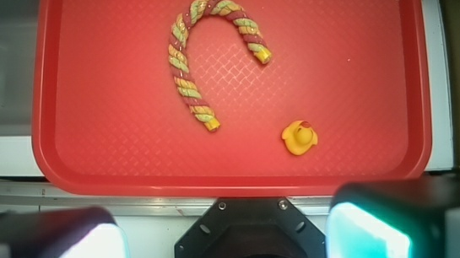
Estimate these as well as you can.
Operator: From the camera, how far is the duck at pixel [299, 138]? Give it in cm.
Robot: 27.1cm
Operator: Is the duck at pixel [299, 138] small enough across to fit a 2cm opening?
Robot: no
